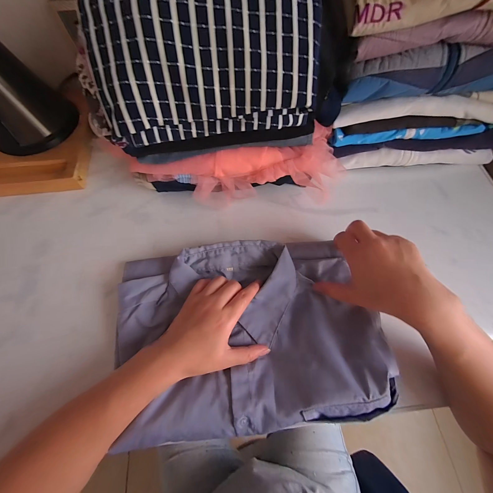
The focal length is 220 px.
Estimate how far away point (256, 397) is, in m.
0.262
